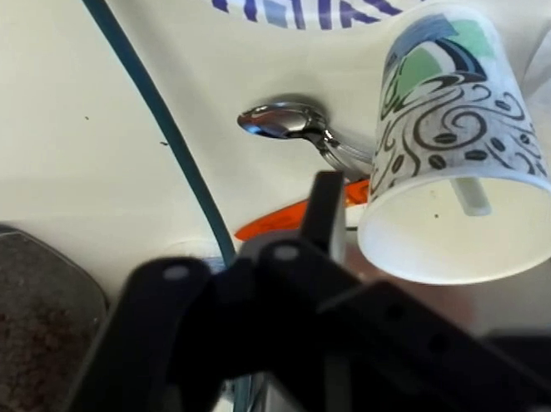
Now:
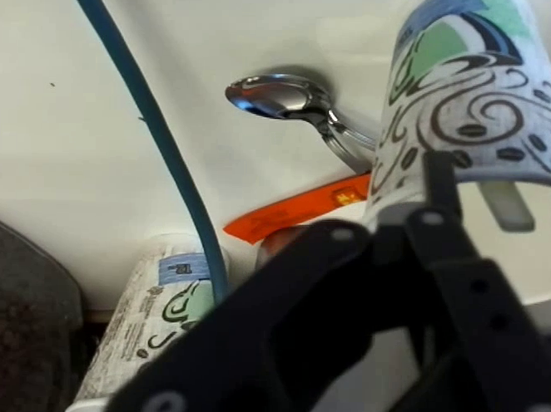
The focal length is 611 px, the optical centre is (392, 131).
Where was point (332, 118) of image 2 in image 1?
[328, 136]
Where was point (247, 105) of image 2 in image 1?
[256, 129]
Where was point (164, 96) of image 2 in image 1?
[183, 124]
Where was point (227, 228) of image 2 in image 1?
[238, 233]
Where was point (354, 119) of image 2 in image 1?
[347, 135]
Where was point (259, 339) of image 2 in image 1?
on the gripper
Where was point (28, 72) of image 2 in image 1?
[67, 109]
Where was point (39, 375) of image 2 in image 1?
[75, 372]
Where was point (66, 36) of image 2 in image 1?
[100, 78]
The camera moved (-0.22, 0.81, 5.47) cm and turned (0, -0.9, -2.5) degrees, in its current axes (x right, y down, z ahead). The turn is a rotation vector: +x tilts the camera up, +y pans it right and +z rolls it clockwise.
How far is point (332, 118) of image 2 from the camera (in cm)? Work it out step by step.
Same point in image 1: (328, 136)
Lens distortion: small
Corrected for the turn = (328, 136) rotated by (0, 0.9, 2.5) degrees = (338, 133)
Shift in y = 133 - 118 = 15 px
Pixels from centre = 133 - 131 = 2 px
Depth = (focal length · move down - pixels from centre · move ahead) / shift = (611 · 0.81 - 2 · 5.47) / 15 = (494.91 - 10.94) / 15 = 483.97 / 15 = 32.3 cm
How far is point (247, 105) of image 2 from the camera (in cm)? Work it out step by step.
Same point in image 1: (256, 129)
Lens distortion: small
Corrected for the turn = (256, 129) rotated by (0, 0.9, 2.5) degrees = (266, 123)
Shift in x = 266 - 247 = 19 px
Pixels from centre = 266 - 392 = -126 px
Depth = (focal length · move right - pixels from centre · move ahead) / shift = (611 · (-0.22) - (-126) · 5.47) / 19 = (-134.42 - (-689.22)) / 19 = 554.8 / 19 = 29.2 cm
